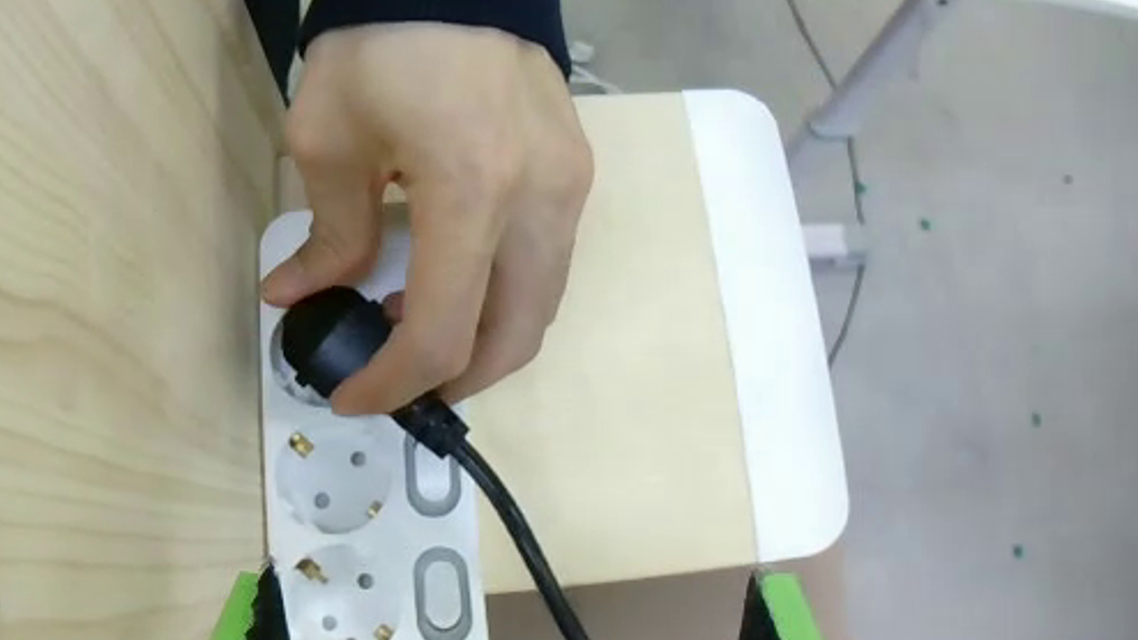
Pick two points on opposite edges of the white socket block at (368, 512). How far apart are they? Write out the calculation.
Physical size ≈ 7.0 cm
Opposite edges: (268, 522), (472, 502)
Size in the image = √((472 − 268)² + (522 − 502)²) = 205 px
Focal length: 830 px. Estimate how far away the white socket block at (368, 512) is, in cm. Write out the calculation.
Depth = focal length × physical size / size in the image = 830 × 7.0 / 205 = 28.3 cm
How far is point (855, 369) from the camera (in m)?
1.302
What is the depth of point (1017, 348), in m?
1.315
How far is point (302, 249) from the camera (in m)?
0.241
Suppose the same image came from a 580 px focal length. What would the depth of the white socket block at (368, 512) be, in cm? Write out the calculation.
Depth = focal length × physical size / size in the image = 580 × 7.0 / 205 = 19.8 cm
